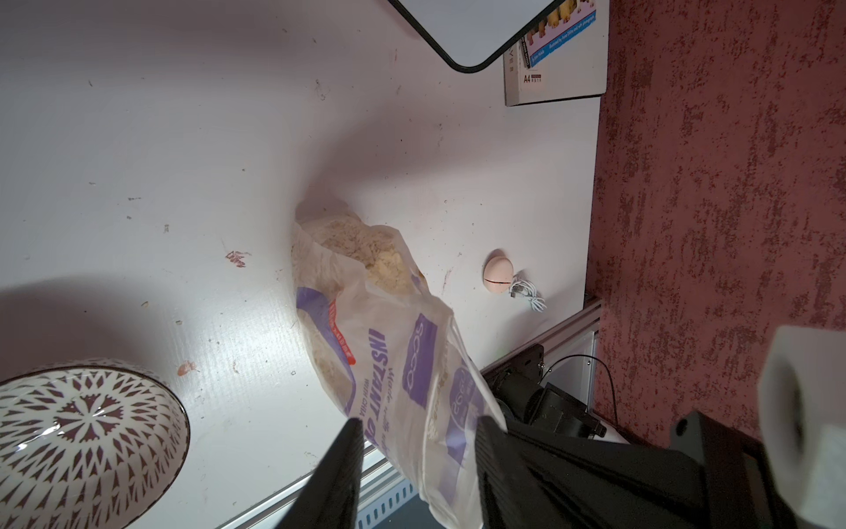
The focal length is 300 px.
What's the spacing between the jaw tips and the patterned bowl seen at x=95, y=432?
around 0.264 m

